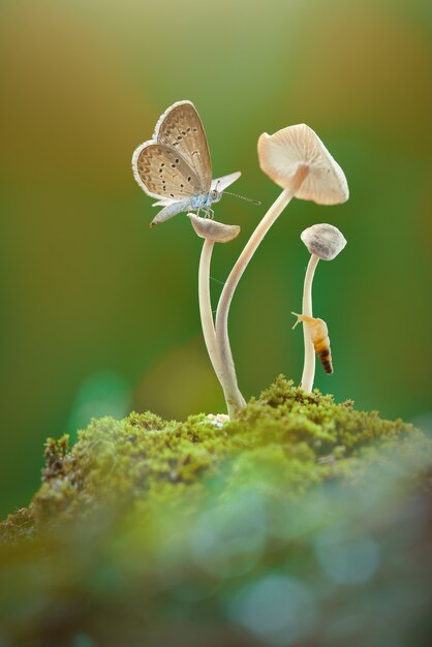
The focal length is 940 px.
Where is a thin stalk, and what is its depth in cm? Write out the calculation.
Position in the image: (235, 281)
Edges: (230, 416), (299, 167)
Apparent size = sqrt((299 - 230)^2 + (416 - 167)^2) = 258 px
True size: about 3.1 cm
Depth = focal length * true size / apparent size = 940 * 3.1 / 258 = 11.3 cm
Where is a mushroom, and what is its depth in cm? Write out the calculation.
Position in the image: (295, 180)
Edges: (220, 353), (315, 134)
Apparent size = sqrt((315 - 220)^2 + (353 - 134)^2) = 239 px
True size: about 2.9 cm
Depth = focal length * true size / apparent size = 940 * 2.9 / 239 = 11.4 cm
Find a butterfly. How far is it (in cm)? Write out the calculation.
Position in the image: (179, 165)
Edges: (171, 105), (185, 211)
Apparent size = sqrt((185 - 171)^2 + (211 - 105)^2) = 107 px
True size: about 1.3 cm
Depth = focal length * true size / apparent size = 940 * 1.3 / 107 = 11.4 cm
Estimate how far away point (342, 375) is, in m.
0.15
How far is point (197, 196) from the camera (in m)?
0.12
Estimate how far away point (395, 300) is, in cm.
15.2
